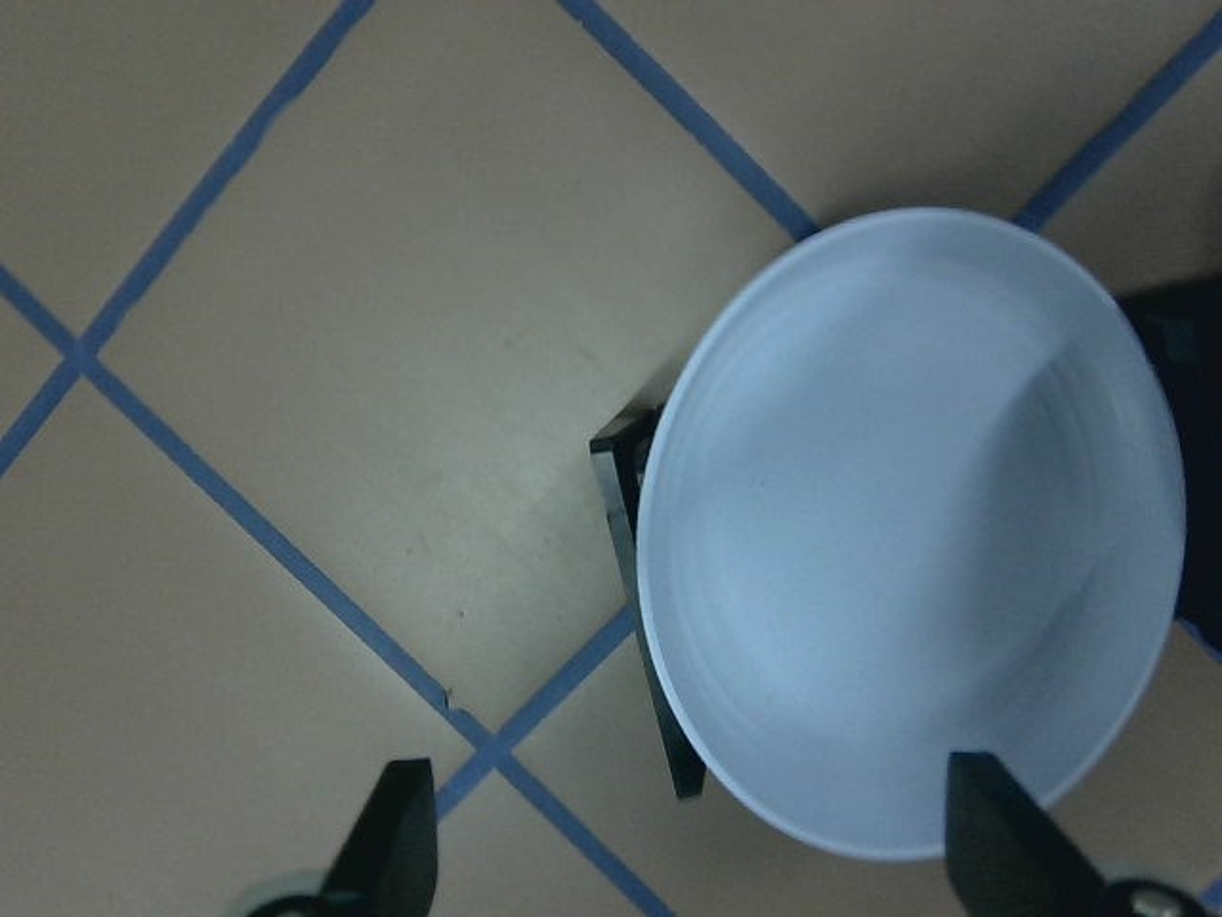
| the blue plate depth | 31 cm. |
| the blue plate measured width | 17 cm. |
